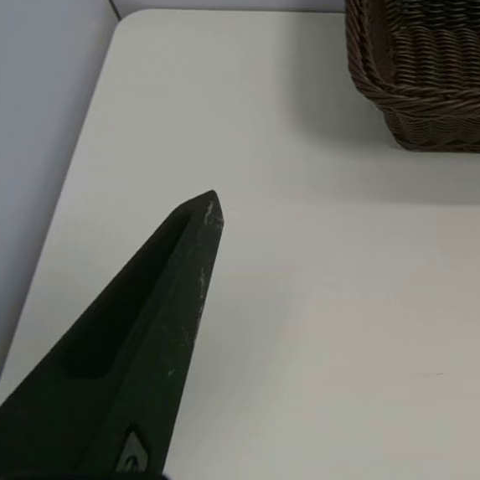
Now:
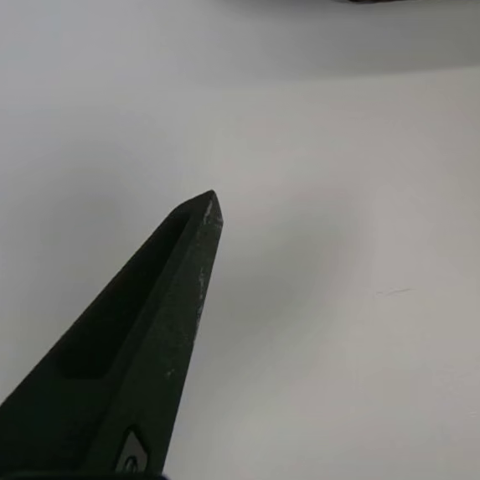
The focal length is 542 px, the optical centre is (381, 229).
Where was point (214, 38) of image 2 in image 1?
[298, 165]
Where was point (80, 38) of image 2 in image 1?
[191, 155]
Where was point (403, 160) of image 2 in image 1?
[441, 271]
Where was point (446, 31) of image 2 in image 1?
[477, 178]
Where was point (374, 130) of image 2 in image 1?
[419, 246]
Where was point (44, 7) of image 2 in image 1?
[167, 129]
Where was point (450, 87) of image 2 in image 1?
[479, 219]
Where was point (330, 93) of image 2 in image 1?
[386, 215]
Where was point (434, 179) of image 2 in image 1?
[465, 288]
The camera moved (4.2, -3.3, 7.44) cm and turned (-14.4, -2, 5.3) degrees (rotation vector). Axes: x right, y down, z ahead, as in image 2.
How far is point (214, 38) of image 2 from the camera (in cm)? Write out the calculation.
Match in image 1: (298, 165)
Lens distortion: small
Corrected for the turn = (298, 165) rotated by (14.4, 2, -5.3) degrees = (300, 28)
Disparity in x = 300 - 214 = 86 px
Pixels from centre = 300 - 381 = -81 px
Depth = (focal length · move right - pixels from centre · move ahead) / disparity = (542 · 4.2 - (-81) · 7.44) / 86 = (2276.4 - (-602.64)) / 86 = 2879.04 / 86 = 33.5 cm
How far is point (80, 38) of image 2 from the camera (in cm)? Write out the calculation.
Match in image 1: (191, 155)
Lens distortion: small
Corrected for the turn = (191, 155) rotated by (14.4, 2, -5.3) degrees = (188, 29)
Disparity in x = 188 - 80 = 108 px
Pixels from centre = 188 - 381 = -193 px
Depth = (focal length · move right - pixels from centre · move ahead) / disparity = (542 · 4.2 - (-193) · 7.44) / 108 = (2276.4 - (-1435.92)) / 108 = 3712.32 / 108 = 34.4 cm
